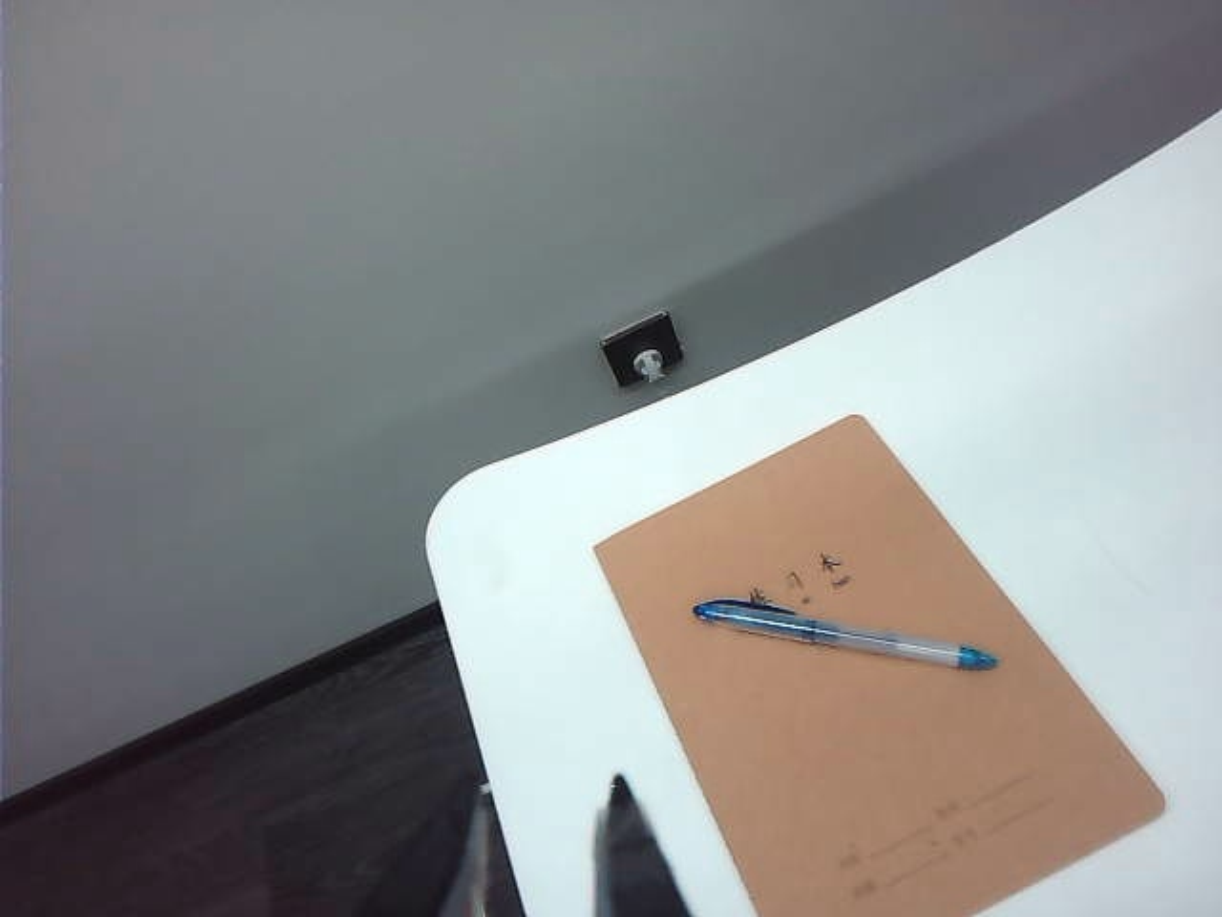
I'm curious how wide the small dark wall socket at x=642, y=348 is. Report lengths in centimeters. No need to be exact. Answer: 9 cm
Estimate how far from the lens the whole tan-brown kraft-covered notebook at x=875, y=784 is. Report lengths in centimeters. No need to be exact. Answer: 41 cm
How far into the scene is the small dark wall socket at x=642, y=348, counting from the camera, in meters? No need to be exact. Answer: 1.04 m
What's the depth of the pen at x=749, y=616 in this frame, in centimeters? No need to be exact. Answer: 46 cm
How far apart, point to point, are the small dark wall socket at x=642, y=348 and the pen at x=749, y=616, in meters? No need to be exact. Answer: 0.62 m
